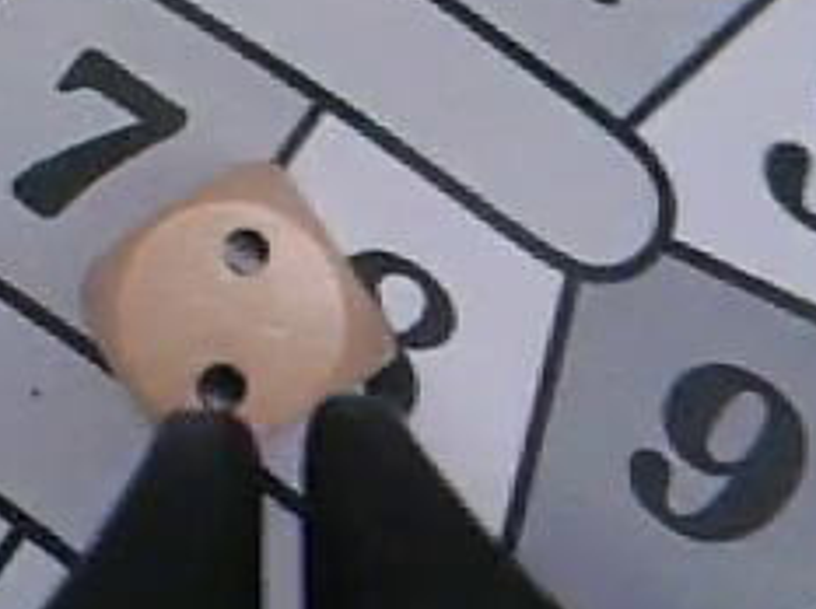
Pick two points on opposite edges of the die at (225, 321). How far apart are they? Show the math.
Physical size ~ 2.9 cm
Edges: (128, 387), (337, 247)
Size in pixels = sqrt((337 - 128)**2 + (387 - 247)**2) = 252 px
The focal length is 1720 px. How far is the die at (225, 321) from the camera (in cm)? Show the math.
Distance = focal length * physical size / size in pixels = 1720 * 2.9 / 252 = 19.8 cm
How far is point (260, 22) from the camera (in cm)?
23.4
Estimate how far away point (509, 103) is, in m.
0.229
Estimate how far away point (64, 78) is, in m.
0.235
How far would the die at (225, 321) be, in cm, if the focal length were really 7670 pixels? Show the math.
Distance = focal length * physical size / size in pixels = 7670 * 2.9 / 252 = 88.3 cm
